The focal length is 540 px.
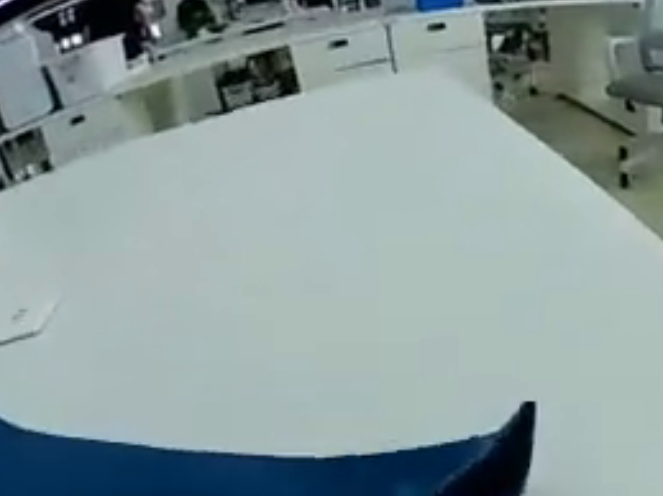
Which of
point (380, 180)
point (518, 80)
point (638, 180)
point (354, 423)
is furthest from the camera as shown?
point (518, 80)

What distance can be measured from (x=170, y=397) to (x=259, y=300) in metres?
0.09

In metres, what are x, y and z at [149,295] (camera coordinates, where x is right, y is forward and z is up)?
(-0.134, 0.381, -0.034)

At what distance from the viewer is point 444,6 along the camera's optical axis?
84.21 inches

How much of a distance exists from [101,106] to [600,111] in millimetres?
2486

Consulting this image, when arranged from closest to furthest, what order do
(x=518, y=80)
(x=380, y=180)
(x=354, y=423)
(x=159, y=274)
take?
(x=354, y=423) → (x=159, y=274) → (x=380, y=180) → (x=518, y=80)

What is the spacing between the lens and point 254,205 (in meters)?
0.48

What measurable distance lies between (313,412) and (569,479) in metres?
0.12

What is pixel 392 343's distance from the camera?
270 millimetres

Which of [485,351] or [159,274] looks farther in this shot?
[159,274]

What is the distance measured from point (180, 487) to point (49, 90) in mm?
2342

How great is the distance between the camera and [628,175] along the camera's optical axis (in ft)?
6.34

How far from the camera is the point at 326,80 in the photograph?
6.964ft

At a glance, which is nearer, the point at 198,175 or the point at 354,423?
the point at 354,423

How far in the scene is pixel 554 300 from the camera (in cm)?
26.9

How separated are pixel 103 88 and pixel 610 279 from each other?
7.489 feet

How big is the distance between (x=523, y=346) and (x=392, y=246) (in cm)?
13.4

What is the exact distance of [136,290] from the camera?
393 mm

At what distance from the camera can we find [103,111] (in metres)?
2.11

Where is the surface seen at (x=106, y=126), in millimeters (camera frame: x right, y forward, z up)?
(-972, 2137, 525)

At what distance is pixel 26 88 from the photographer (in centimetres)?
202.5

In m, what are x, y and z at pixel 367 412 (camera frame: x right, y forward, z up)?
(0.015, 0.231, -0.073)

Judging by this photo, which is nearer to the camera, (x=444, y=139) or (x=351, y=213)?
(x=351, y=213)
